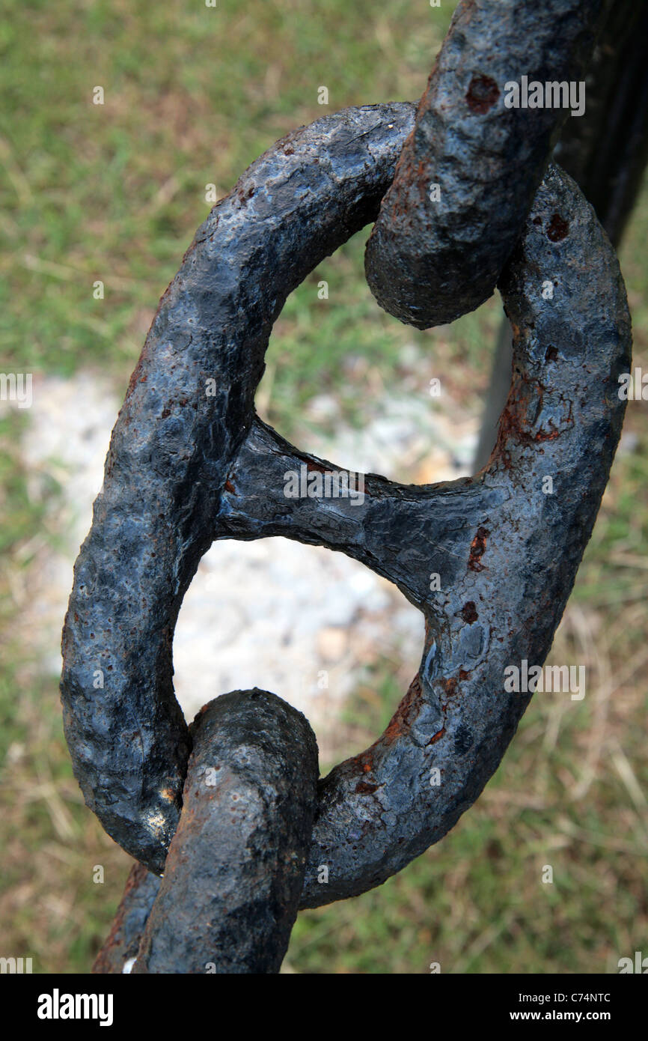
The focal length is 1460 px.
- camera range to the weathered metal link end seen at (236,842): 508 mm
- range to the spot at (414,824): 548 mm
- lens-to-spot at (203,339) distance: 530 mm
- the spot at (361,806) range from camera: 550 mm
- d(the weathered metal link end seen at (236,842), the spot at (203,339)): 180 mm
